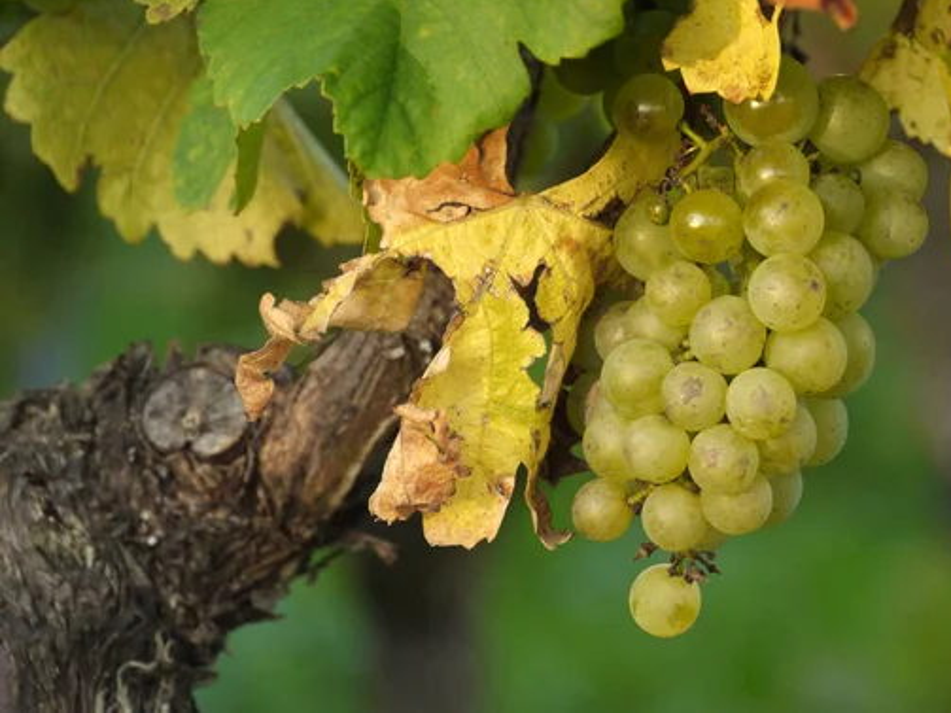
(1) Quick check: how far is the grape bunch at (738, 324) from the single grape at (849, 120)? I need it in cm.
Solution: 4.8 centimetres
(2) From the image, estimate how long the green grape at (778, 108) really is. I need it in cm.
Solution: 1.8 centimetres
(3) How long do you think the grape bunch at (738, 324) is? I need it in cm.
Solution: 11.2 centimetres
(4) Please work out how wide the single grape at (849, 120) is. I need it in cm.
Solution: 1.7 centimetres
